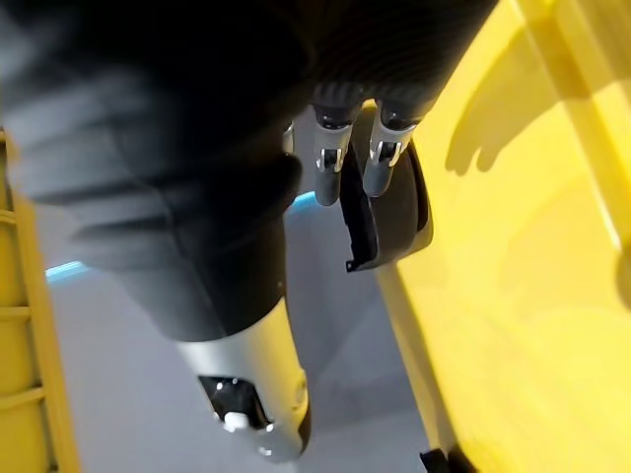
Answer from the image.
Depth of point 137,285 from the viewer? That's 2.8 inches.
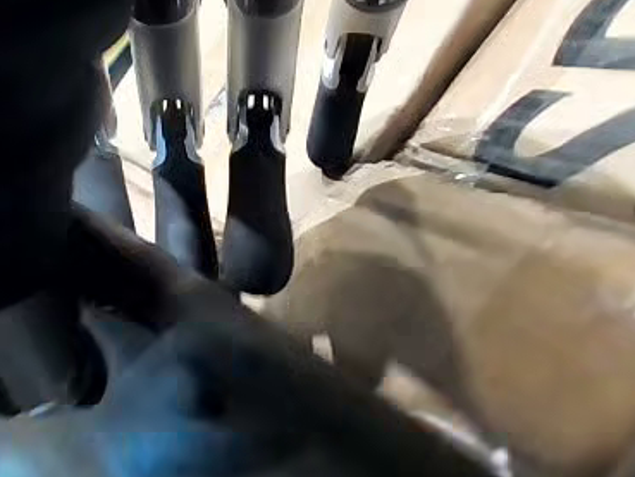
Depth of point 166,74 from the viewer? That's 5.1 inches.
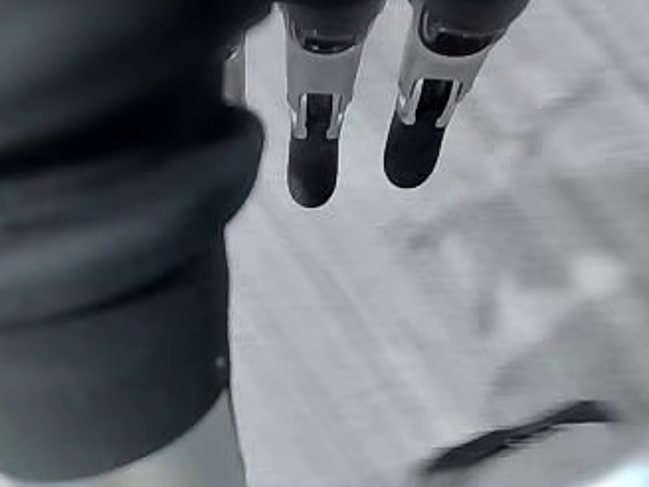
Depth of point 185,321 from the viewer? That's 2.5 inches.
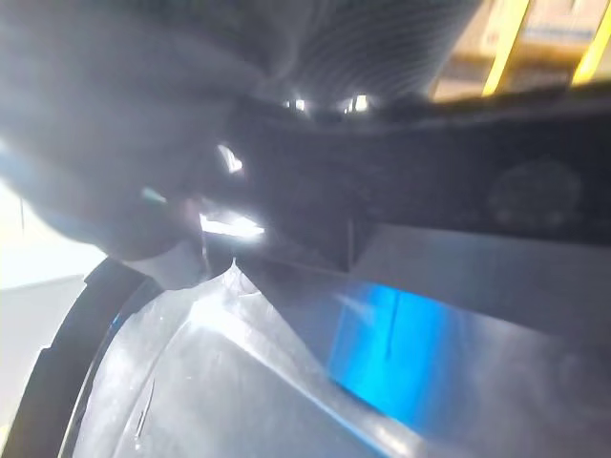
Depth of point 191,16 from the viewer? That's 1.7 inches.
